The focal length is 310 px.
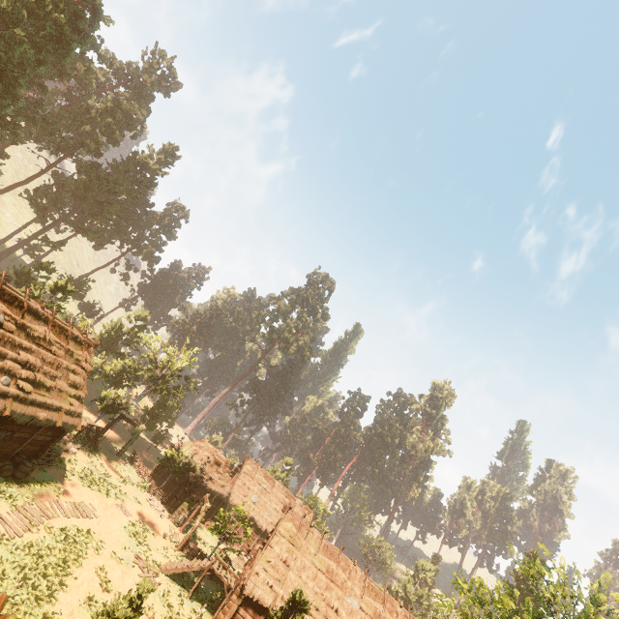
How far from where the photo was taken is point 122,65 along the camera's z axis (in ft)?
165

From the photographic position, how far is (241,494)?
38.2 m

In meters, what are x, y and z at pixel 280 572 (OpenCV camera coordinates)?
(-1.91, 17.58, 20.72)

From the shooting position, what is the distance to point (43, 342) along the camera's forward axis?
18.8 meters

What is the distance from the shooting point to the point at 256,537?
37344 millimetres

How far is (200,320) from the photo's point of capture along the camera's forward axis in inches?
2847

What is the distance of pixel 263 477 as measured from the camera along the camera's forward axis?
42250 mm

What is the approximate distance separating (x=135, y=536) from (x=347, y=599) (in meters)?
15.4

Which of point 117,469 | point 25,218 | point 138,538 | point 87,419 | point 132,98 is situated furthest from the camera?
point 25,218

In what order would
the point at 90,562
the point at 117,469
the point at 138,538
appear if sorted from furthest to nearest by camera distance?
the point at 117,469, the point at 138,538, the point at 90,562

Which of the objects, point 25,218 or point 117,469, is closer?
point 117,469

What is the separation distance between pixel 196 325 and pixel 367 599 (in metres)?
60.0

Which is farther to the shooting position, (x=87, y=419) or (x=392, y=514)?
(x=392, y=514)

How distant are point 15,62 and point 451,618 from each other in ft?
406

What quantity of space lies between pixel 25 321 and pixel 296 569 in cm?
2341

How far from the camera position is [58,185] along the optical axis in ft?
165

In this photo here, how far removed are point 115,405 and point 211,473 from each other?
12.9 meters

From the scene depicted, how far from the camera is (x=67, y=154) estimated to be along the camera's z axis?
42719mm

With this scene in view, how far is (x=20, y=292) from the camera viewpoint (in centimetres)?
1752

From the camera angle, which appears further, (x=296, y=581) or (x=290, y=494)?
(x=290, y=494)

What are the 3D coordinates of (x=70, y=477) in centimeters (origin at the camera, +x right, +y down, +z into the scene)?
(-1727, 1211, 2233)

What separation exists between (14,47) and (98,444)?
117ft

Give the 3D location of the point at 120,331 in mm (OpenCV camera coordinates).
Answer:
(-29401, 3384, 48125)
